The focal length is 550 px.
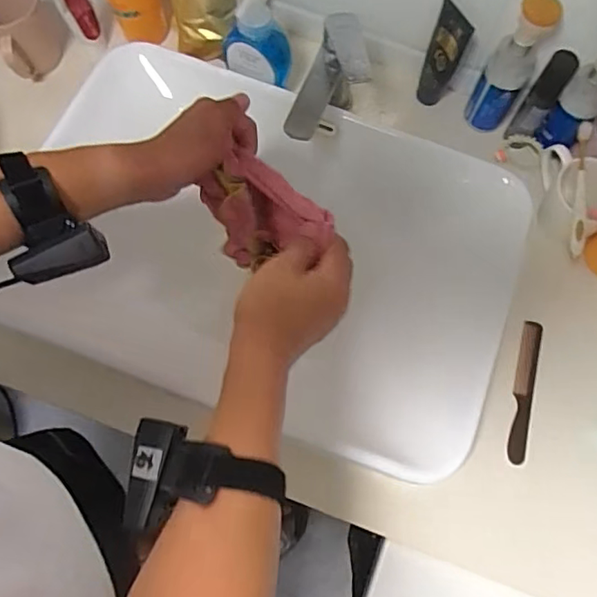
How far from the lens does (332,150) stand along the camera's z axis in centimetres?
73.0

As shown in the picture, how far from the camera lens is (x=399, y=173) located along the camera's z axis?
0.70 meters

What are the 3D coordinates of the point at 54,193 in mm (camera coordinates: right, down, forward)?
(-190, -83, 448)

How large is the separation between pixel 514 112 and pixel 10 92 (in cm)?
69.7

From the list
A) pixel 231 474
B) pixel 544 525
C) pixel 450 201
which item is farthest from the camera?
pixel 450 201

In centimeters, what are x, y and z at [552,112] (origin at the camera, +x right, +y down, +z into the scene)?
(32.6, -23.9, 67.4)

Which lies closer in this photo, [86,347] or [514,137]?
[86,347]

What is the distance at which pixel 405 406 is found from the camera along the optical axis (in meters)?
0.63

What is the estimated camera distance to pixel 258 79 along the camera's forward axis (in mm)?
708

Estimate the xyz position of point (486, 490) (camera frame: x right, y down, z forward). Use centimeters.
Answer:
(21.6, 21.9, 62.7)

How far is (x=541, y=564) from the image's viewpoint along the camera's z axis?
61.0 cm

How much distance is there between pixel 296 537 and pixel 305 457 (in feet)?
2.33

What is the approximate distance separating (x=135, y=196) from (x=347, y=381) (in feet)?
1.05

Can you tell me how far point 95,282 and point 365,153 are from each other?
37.2 cm

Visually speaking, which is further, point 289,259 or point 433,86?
point 433,86

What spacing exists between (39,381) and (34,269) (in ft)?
0.73

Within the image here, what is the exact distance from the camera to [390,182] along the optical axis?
0.70 metres

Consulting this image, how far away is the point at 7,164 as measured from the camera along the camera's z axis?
44.0 cm

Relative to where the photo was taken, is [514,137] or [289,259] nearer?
[289,259]

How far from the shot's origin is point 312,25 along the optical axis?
29.71 inches

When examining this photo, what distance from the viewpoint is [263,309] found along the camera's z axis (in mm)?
412

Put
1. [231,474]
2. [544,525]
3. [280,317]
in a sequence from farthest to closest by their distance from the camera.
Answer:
[544,525] > [280,317] > [231,474]

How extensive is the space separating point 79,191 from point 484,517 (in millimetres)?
537
